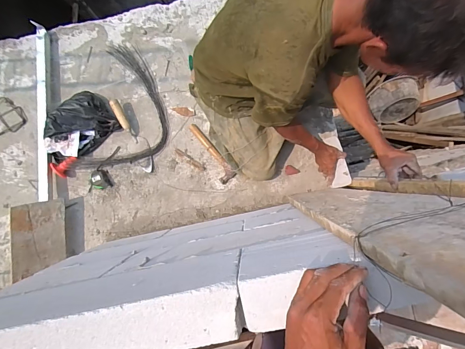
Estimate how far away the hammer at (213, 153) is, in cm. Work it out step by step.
Edges: (189, 126), (232, 178)
True span across the view ~ 27.4 cm
Apparent span = sqrt((232 - 189)**2 + (178 - 126)**2) = 67 px
Focal length ~ 300 px
Depth = focal length * true span / apparent span = 300 * 27.4 / 67 = 122.7 cm
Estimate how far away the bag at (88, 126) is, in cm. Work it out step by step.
Edges: (46, 147), (110, 106)
True span across the view ~ 30.8 cm
Apparent span = sqrt((110 - 46)**2 + (147 - 106)**2) = 76 px
Depth = focal length * true span / apparent span = 300 * 30.8 / 76 = 121.6 cm
